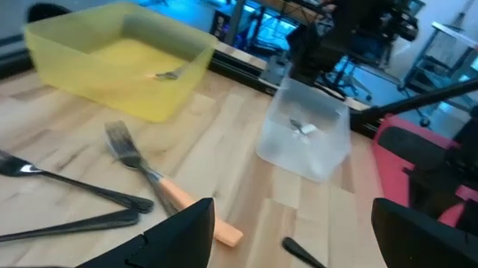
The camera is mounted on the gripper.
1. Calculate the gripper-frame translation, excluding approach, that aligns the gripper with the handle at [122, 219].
left by 14.7 cm, down by 8.6 cm
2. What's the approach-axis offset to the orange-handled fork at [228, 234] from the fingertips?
14.4 cm
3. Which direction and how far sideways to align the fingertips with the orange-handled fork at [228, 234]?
left by 5.0 cm
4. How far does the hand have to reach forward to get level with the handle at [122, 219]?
13.5 cm
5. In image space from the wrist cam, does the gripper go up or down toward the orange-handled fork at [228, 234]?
down
